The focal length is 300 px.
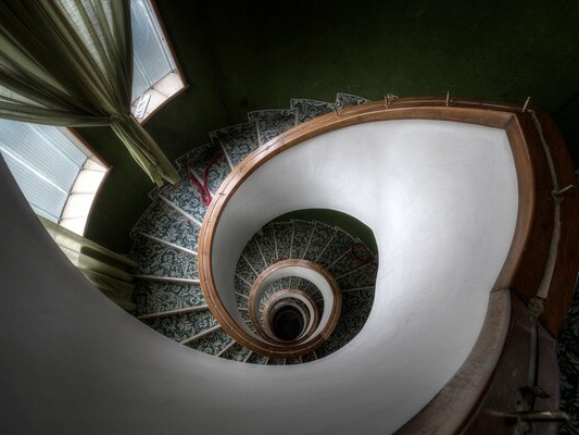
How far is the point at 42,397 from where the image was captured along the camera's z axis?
62 cm

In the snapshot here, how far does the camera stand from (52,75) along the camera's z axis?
171 centimetres

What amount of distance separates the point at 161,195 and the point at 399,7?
9.28ft

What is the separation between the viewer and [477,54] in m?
2.07

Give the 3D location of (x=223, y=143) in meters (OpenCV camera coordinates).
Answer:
(-0.78, -0.88, 3.57)

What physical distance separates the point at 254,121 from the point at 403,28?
181cm

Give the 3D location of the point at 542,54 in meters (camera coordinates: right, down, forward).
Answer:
(1.55, -0.99, 1.81)

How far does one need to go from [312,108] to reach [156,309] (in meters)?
2.64

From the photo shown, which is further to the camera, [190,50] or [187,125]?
[187,125]

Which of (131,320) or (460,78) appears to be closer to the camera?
(131,320)

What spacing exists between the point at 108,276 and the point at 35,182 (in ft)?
3.13

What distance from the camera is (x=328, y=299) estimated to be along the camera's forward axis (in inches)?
186

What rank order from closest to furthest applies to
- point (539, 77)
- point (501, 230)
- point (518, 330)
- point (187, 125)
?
point (518, 330)
point (501, 230)
point (539, 77)
point (187, 125)

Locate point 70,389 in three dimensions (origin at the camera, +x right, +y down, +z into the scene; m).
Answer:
(-0.50, 0.39, 0.69)

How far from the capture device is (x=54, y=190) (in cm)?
259

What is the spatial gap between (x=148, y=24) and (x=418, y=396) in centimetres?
307

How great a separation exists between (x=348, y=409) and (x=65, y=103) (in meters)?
2.22

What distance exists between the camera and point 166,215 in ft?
11.1

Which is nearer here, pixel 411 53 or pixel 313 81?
pixel 411 53

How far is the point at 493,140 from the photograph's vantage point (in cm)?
109

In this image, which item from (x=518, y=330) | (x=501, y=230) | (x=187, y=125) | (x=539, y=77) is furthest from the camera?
(x=187, y=125)

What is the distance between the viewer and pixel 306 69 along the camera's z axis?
9.37 feet

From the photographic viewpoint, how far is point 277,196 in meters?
3.09
